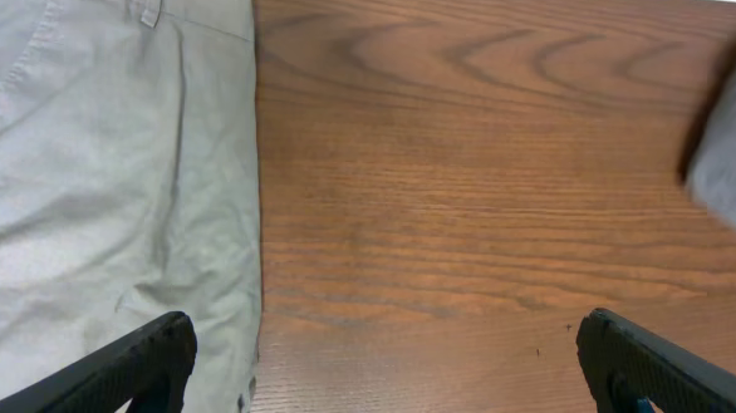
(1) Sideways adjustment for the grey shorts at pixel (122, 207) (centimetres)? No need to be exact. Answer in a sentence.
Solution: Seen from the wrist camera, the grey shorts at pixel (122, 207) is offset from the fingertips by 18 centimetres left.
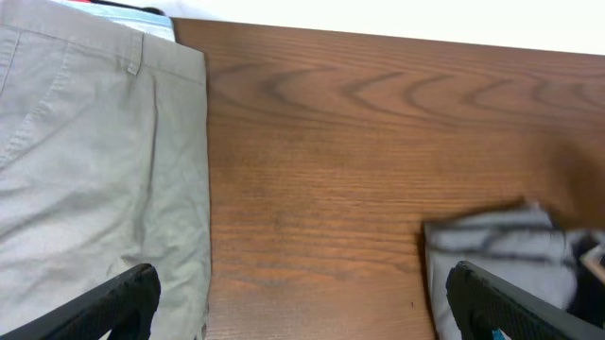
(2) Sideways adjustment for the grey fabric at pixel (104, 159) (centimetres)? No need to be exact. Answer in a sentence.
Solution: Seen from the wrist camera, the grey fabric at pixel (104, 159) is offset from the fingertips by 20 centimetres left.
